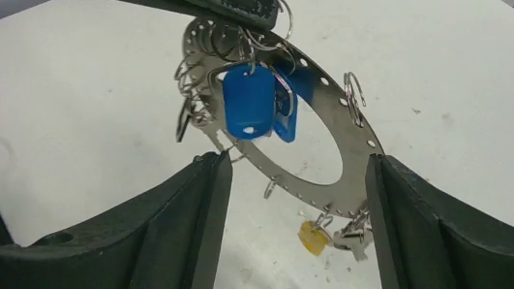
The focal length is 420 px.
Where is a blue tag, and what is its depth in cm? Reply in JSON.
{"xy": [247, 87], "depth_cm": 16.0}
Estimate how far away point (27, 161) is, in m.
0.432
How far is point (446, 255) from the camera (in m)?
0.072
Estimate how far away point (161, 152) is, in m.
0.450
